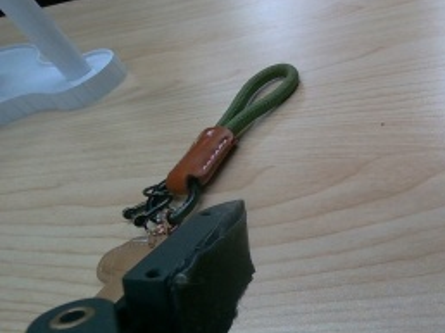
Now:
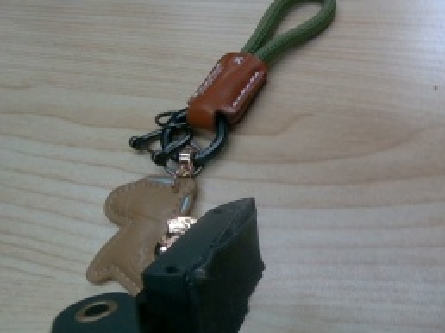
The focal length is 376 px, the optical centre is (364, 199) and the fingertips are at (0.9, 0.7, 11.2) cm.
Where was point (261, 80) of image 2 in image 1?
[229, 145]
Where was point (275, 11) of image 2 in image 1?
[245, 90]
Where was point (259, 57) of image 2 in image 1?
[228, 128]
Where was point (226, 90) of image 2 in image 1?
[198, 158]
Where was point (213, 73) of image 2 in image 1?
[191, 147]
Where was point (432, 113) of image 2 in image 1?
[378, 145]
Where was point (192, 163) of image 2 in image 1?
[167, 221]
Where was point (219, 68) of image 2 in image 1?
[196, 142]
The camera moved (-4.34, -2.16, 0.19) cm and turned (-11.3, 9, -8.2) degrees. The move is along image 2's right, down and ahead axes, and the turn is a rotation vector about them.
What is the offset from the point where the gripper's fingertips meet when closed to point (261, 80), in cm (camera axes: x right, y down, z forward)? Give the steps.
Match in image 1: (229, 145)
Lens distortion: small
Corrected for the turn = (229, 145) rotated by (11.3, -9, 8.2) degrees = (164, 33)
Disparity in x = 164 - 261 = -97 px
Pixels from centre = 164 - 364 = -200 px
Depth = (focal length * move right - pixels from centre * move ahead) / disparity = (376 * (-4.34) - (-200) * 0.19) / (-97) = (-1631.84 - (-38)) / (-97) = -1593.84 / (-97) = 16.4 cm
Right of the camera = (x - centre x) * depth / focal length = (261 - 364) * 16.4 / 376 = -4.5 cm
Down from the camera = (y - centre y) * depth / focal length = (80 - 199) * 16.4 / 376 = -5.2 cm
From the fingertips = (right, down, depth) - fingertips = (-4.5, -5.2, 16.4) - (0.9, 0.7, 11.2) = (-5.4, -5.9, 5.2) cm
Between the fingers? no
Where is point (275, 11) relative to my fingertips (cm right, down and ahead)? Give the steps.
Match in image 1: (245, 90)
Lens distortion: small
Corrected for the turn = (245, 90) rotated by (11.3, -9, 8.2) degrees = (187, -31)
Disparity in x = 187 - 275 = -88 px
Pixels from centre = 187 - 364 = -177 px
Depth = (focal length * move right - pixels from centre * move ahead) / disparity = (376 * (-4.34) - (-177) * 0.19) / (-88) = (-1631.84 - (-33.63)) / (-88) = -1598.21 / (-88) = 18.2 cm
Right of the camera = (x - centre x) * depth / focal length = (275 - 364) * 18.2 / 376 = -4.3 cm
Down from the camera = (y - centre y) * depth / focal length = (11 - 199) * 18.2 / 376 = -9.1 cm
From the fingertips = (right, down, depth) - fingertips = (-4.3, -9.1, 18.2) - (0.9, 0.7, 11.2) = (-5.2, -9.8, 7.0) cm
Between the fingers? no
